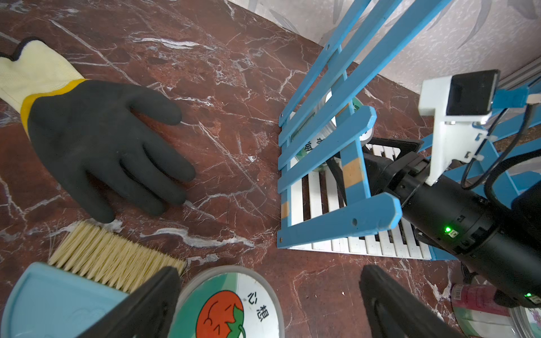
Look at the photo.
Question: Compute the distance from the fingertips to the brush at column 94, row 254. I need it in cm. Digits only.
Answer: 18.1

